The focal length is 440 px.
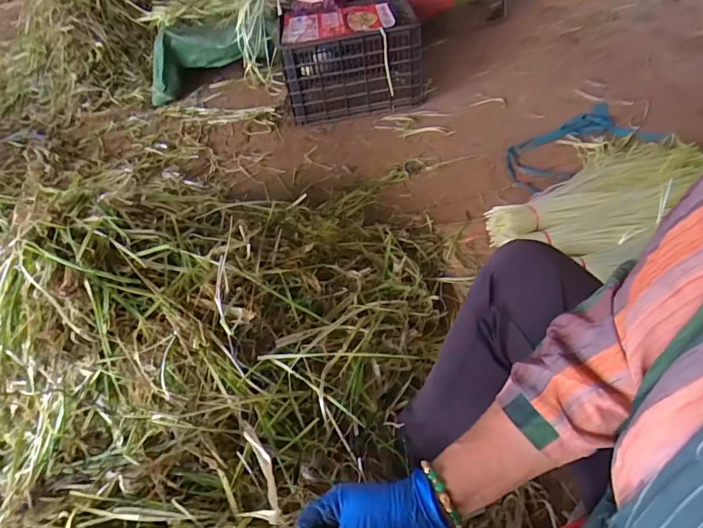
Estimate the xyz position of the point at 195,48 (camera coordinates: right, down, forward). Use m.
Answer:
(-0.580, -0.802, 1.646)

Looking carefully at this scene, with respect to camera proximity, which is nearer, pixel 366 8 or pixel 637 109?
pixel 637 109

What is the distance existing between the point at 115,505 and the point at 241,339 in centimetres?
28.6

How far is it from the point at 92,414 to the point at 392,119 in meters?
1.26

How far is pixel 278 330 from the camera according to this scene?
0.82 meters

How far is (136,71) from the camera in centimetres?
179.3

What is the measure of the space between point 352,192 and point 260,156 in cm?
36.6

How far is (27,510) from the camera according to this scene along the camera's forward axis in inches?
26.09

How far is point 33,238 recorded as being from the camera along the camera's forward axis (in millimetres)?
748

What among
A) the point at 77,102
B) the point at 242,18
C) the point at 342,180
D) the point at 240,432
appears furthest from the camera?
the point at 77,102

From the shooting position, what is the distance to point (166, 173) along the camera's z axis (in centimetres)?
134.1

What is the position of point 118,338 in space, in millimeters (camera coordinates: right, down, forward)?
(-373, 120, 708)

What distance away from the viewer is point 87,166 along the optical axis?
4.838ft

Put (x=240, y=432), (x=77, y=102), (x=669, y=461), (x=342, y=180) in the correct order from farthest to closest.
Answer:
(x=77, y=102) > (x=342, y=180) > (x=240, y=432) > (x=669, y=461)

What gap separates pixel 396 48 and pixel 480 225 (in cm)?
70.5

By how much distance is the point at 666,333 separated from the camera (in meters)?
0.29

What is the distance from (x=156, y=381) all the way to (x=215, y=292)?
172 millimetres

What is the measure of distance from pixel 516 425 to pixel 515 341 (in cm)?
13.6

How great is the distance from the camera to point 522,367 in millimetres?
394

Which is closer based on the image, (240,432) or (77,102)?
(240,432)

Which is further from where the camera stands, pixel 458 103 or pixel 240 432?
pixel 458 103

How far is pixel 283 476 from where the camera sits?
64.3 cm

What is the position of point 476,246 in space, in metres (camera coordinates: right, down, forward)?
(0.300, -0.042, 1.058)
